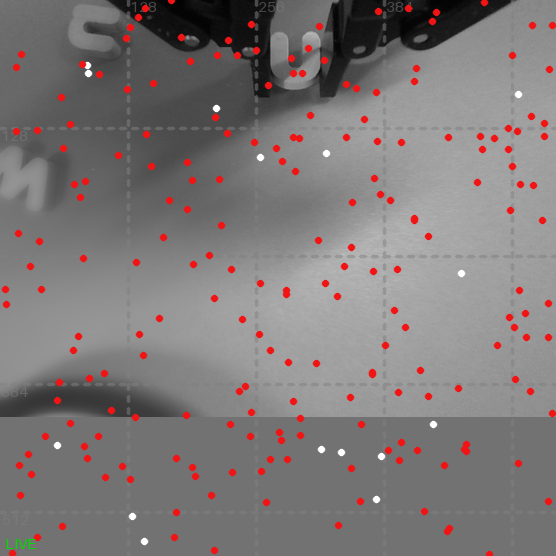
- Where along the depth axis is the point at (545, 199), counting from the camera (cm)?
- 15.6 centimetres
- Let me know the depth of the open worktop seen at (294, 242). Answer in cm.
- 15.7 centimetres
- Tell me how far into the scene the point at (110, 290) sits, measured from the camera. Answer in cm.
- 15.6 centimetres
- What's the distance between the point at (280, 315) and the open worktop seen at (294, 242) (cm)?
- 3.4 centimetres
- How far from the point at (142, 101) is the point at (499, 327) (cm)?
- 19.8 centimetres
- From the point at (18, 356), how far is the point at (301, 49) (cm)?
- 19.2 centimetres
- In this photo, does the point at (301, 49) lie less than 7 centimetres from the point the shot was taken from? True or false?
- false
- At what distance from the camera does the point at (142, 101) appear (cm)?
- 16.5 centimetres
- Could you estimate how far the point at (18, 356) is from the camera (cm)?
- 15.4 centimetres
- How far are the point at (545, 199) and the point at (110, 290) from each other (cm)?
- 20.7 centimetres
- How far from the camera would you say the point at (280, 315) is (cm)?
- 15.3 centimetres
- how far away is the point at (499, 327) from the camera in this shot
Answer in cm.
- 15.0 centimetres
